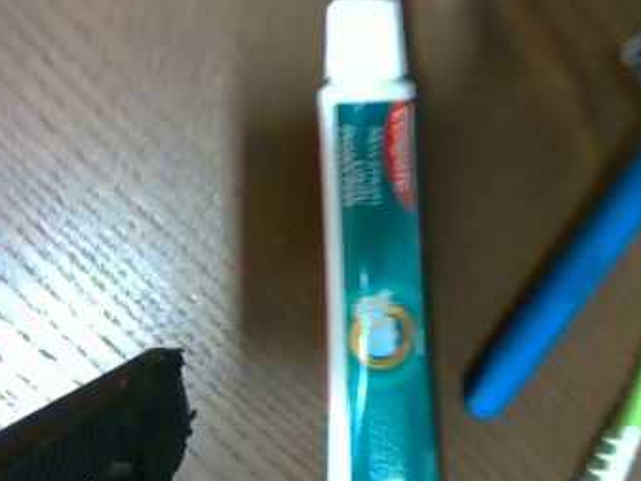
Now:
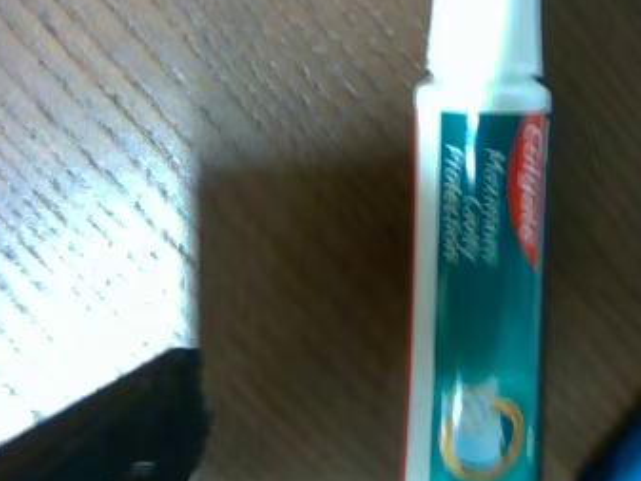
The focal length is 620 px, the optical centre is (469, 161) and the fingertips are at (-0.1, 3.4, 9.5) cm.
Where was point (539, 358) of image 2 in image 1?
[423, 278]
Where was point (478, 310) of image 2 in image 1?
[373, 241]
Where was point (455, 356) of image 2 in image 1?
[359, 275]
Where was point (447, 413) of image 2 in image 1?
[356, 317]
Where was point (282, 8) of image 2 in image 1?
[220, 43]
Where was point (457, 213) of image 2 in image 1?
[351, 172]
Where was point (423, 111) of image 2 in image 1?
[324, 104]
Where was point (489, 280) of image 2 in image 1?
[379, 219]
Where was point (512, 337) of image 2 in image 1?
[400, 261]
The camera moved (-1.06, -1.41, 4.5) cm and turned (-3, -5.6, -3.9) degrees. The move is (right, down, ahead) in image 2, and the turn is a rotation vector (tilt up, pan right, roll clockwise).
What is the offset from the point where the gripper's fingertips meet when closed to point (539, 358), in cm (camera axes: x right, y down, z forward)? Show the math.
In image 1: (423, 278)
Lens distortion: small
Corrected for the turn = (423, 278) rotated by (3, 5.6, 3.9) degrees = (477, 243)
Parallax in y = 243 - 358 = -115 px
Pixels from centre = 243 - 161 = 82 px
Depth = (focal length * move down - pixels from centre * move ahead) / parallax = (620 * (-1.41) - 82 * 4.5) / (-115) = (-874.2 - 369) / (-115) = -1243.2 / (-115) = 10.8 cm
Right of the camera = (x - centre x) * depth / focal length = (539 - 469) * 10.8 / 620 = 1.2 cm
Down from the camera = (y - centre y) * depth / focal length = (358 - 161) * 10.8 / 620 = 3.4 cm
Offset = (right, down, depth) - fingertips = (1.2, 3.4, 10.8) - (-0.1, 3.4, 9.5) = (1.3, 0.0, 1.3) cm
Between the fingers? maybe
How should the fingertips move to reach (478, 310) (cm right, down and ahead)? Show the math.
In image 1: (373, 241)
Lens distortion: small
Corrected for the turn = (373, 241) rotated by (3, 5.6, 3.9) degrees = (431, 203)
Parallax in y = 203 - 310 = -107 px
Pixels from centre = 203 - 161 = 42 px
Depth = (focal length * move down - pixels from centre * move ahead) / parallax = (620 * (-1.41) - 42 * 4.5) / (-107) = (-874.2 - 189) / (-107) = -1063.2 / (-107) = 9.9 cm
Right of the camera = (x - centre x) * depth / focal length = (478 - 469) * 9.9 / 620 = 0.1 cm
Down from the camera = (y - centre y) * depth / focal length = (310 - 161) * 9.9 / 620 = 2.4 cm
Offset = (right, down, depth) - fingertips = (0.1, 2.4, 9.9) - (-0.1, 3.4, 9.5) = (0.2, -1.0, 0.4) cm
Between the fingers? maybe
